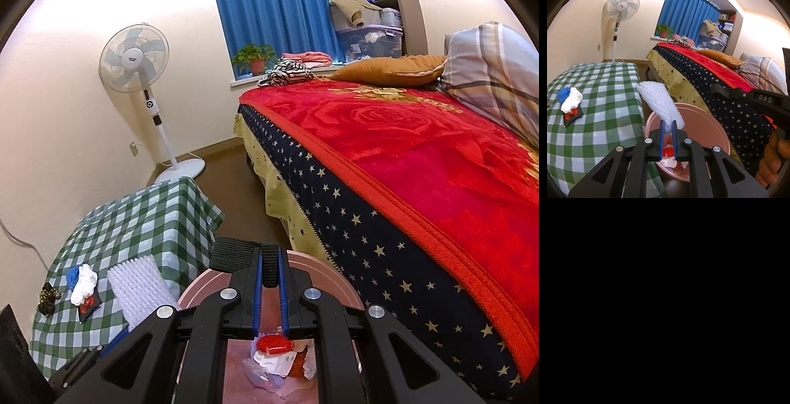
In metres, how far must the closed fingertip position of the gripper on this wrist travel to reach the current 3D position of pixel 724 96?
0.117

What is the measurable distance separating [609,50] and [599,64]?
3.512 feet

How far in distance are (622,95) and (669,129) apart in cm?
19.2

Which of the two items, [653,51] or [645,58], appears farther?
[645,58]

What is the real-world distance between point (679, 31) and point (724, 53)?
1.272 meters

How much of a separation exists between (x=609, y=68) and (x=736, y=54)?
9.639ft

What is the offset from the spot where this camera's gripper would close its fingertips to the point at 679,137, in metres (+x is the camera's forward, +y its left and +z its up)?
(-0.046, -0.011, -0.002)

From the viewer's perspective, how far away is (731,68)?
0.756 metres

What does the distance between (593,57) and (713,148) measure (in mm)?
1215

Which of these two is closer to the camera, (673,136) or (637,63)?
(673,136)

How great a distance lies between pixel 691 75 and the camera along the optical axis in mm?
406

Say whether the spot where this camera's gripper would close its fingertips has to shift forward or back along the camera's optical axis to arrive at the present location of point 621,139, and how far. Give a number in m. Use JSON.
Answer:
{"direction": "forward", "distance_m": 0.021}

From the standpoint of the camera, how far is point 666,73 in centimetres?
63.7

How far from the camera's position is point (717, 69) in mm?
337

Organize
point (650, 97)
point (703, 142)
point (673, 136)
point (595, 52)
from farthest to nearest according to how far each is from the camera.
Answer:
1. point (595, 52)
2. point (703, 142)
3. point (650, 97)
4. point (673, 136)

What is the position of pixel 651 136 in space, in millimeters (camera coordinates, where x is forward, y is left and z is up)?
(86, 16, -36)

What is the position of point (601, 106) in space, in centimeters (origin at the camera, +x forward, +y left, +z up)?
(19.8, 17.6, -1.8)

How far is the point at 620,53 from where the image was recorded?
120.6 centimetres

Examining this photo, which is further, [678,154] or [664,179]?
[664,179]

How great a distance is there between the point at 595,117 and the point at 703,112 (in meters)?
0.332

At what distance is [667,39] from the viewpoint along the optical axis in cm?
136.1

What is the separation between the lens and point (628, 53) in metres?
1.273

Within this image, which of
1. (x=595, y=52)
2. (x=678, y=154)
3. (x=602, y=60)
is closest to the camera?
(x=678, y=154)

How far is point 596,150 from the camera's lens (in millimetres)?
114

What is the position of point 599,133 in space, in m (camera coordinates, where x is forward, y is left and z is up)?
(0.144, 0.142, -0.069)

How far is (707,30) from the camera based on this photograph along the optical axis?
1.638 m

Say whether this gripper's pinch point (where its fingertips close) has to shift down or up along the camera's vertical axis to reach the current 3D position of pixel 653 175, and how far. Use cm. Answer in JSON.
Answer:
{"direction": "down", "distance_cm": 8.9}
